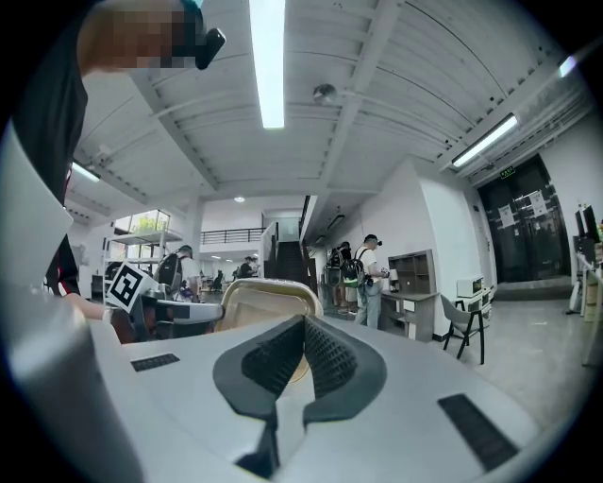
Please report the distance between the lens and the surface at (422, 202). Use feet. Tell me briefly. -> I'd say 5.9 feet.
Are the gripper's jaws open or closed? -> Slightly open
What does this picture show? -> A fisheye view from a gripper with dark textured fingers in front of a tan object, in a large white room where several people are standing among desks and shelves.
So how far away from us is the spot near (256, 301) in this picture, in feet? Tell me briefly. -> Maybe 0.7 feet.
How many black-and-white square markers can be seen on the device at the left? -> There is one black-and-white square marker.
